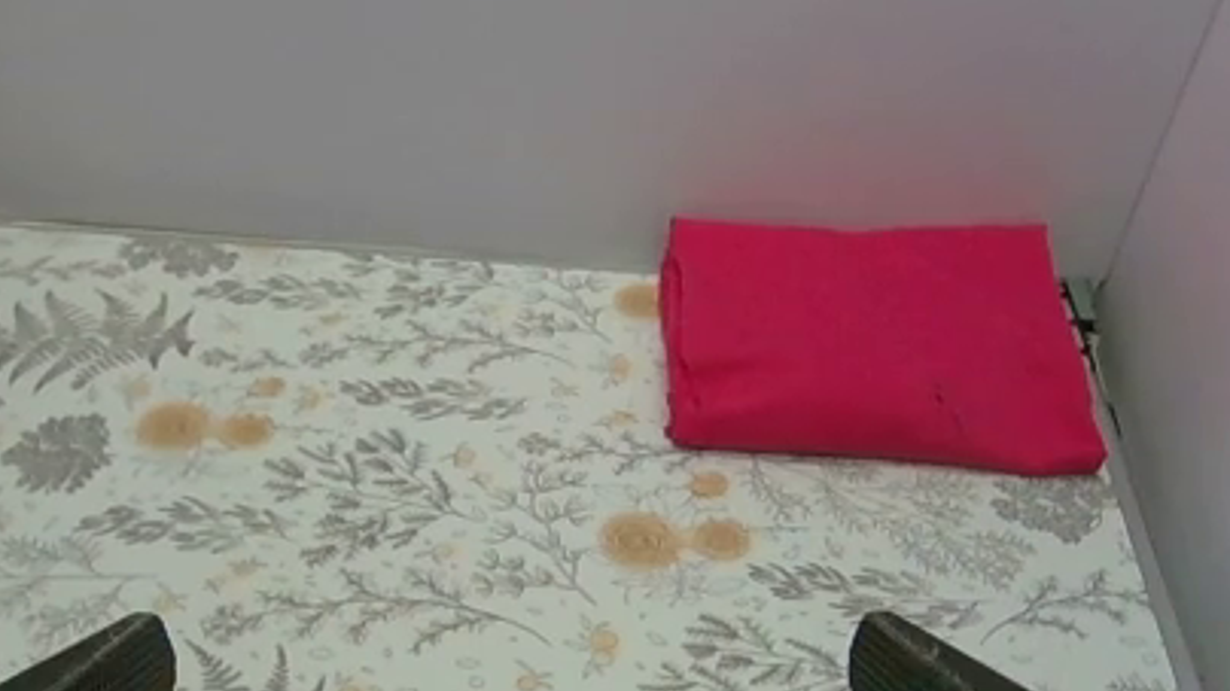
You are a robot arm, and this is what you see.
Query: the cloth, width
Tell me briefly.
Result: From the image, the width of the cloth is estimated at 226 millimeters.
